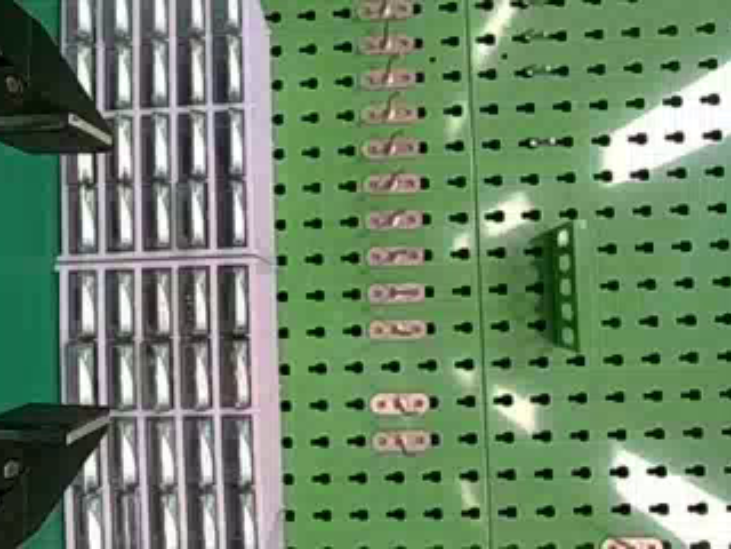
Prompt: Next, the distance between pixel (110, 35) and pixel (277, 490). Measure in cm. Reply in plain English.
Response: They're about 57.5 cm apart.

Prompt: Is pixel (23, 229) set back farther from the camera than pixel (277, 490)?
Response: No.

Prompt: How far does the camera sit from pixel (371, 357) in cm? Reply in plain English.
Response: Looks like 67.4 cm.

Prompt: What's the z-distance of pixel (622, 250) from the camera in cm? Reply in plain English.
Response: The depth is 69.2 cm.

